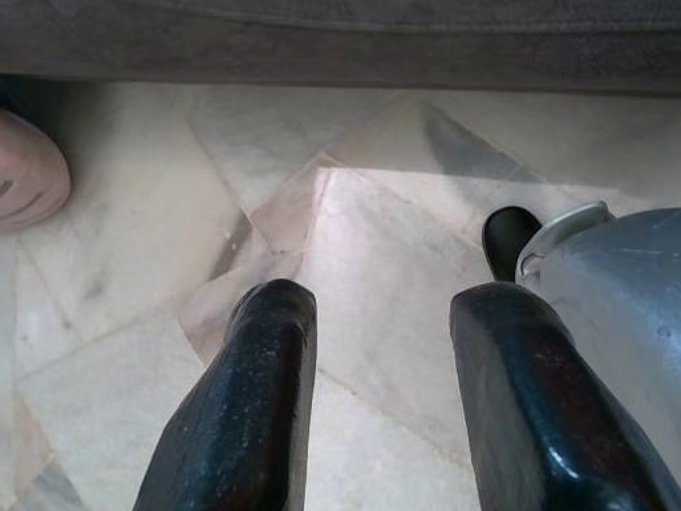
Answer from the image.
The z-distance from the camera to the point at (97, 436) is 76.8 centimetres.
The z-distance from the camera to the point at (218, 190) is 71.3 centimetres.
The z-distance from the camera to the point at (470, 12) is 26.2 centimetres.
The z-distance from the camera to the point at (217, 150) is 71.3 centimetres.
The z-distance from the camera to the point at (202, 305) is 71.8 centimetres.
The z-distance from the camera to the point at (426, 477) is 63.4 centimetres.
